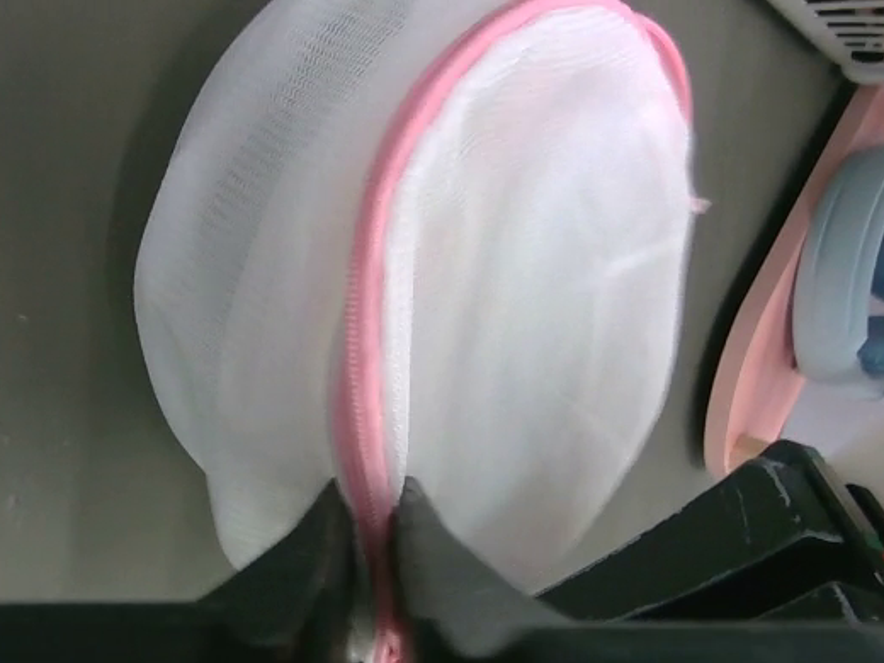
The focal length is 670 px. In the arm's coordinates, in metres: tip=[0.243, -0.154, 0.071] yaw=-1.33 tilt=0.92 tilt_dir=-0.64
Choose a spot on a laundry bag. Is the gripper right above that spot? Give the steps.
Laundry bag: pixel (512, 286)
Where the gripper would land: (220, 423)
Error right in the picture ≈ 0.052 m
Error up in the picture ≈ 0.040 m
Picture right, in the arm's axes = (cos(yaw), sin(yaw)) = (cos(-1.33), sin(-1.33)) = (0.238, -0.971)
Picture up, in the arm's axes = (-sin(yaw), cos(yaw)) = (0.971, 0.238)
Move = error right × picture right + error up × picture up = 0.052 × (0.238, -0.971) + 0.040 × (0.971, 0.238) = (0.051, -0.041) m
Goal = tip + move = (0.243, -0.154) + (0.051, -0.041) = (0.294, -0.195) m
Length of the move = √(0.051² + (-0.041)²) = 0.065 m
Lined up (within 0.02 m)? 0.065 ≥ 0.02, so no
